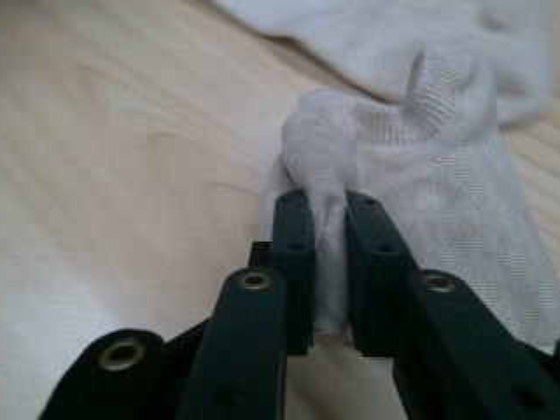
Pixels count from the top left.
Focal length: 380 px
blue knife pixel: no blue knife in this image
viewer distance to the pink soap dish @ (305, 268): no pink soap dish in view
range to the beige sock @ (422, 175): 10.0 centimetres
